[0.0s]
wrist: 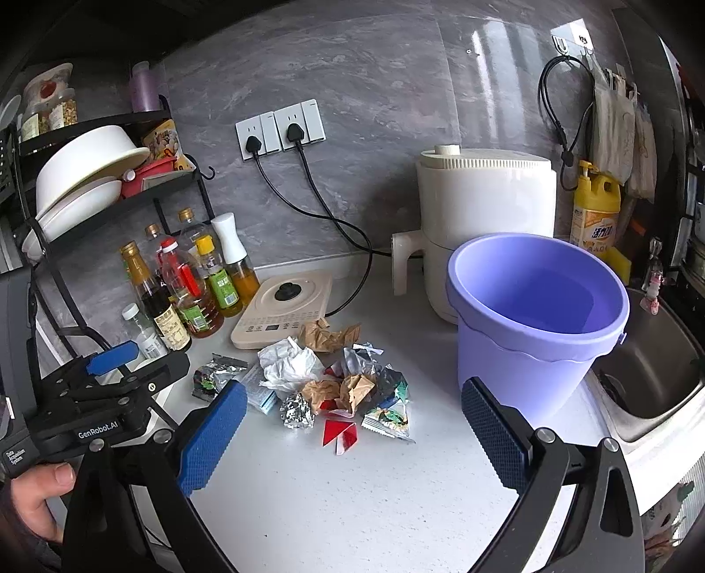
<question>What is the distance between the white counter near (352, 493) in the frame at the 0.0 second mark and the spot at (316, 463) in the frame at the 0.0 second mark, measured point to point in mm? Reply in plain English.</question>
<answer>Best guess: 58 millimetres.</answer>
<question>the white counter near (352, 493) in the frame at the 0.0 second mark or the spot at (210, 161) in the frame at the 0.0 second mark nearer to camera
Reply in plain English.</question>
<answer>Closer: the white counter near (352, 493) in the frame at the 0.0 second mark</answer>
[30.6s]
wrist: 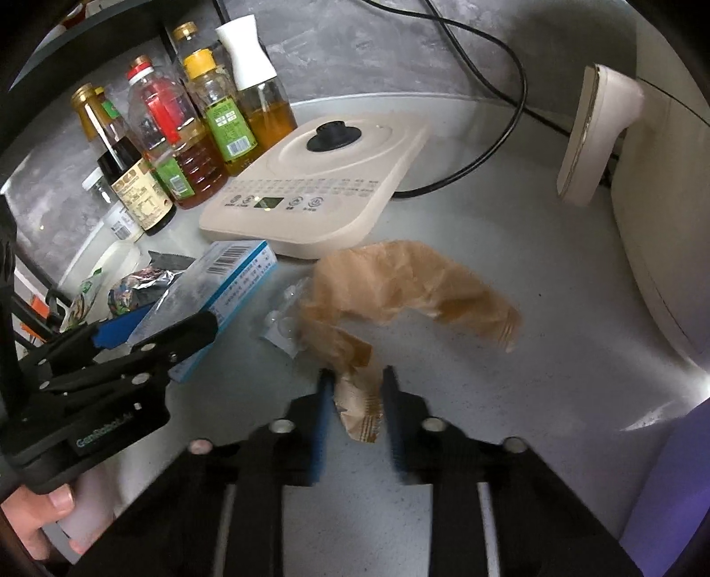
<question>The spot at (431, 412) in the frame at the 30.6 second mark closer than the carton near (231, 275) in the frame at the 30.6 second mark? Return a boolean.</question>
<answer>true</answer>
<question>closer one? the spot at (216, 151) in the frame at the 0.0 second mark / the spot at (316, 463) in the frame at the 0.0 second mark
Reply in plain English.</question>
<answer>It's the spot at (316, 463) in the frame at the 0.0 second mark.</answer>
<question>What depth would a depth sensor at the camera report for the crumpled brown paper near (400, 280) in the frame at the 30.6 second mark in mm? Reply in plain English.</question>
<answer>It's roughly 129 millimetres from the lens.</answer>
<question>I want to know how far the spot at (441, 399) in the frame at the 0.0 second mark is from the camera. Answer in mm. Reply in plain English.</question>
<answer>I'd say 313 millimetres.</answer>
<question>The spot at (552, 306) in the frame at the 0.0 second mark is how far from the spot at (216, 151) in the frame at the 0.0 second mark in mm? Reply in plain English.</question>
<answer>Approximately 673 millimetres.</answer>
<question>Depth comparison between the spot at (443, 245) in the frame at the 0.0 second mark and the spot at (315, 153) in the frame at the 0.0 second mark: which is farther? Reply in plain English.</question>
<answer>the spot at (315, 153) in the frame at the 0.0 second mark</answer>
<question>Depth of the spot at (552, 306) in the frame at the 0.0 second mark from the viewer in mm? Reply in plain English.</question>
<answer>Looks like 286 millimetres.</answer>
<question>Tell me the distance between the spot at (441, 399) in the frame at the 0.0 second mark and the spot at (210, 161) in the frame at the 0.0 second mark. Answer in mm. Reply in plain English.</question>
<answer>About 627 millimetres apart.</answer>
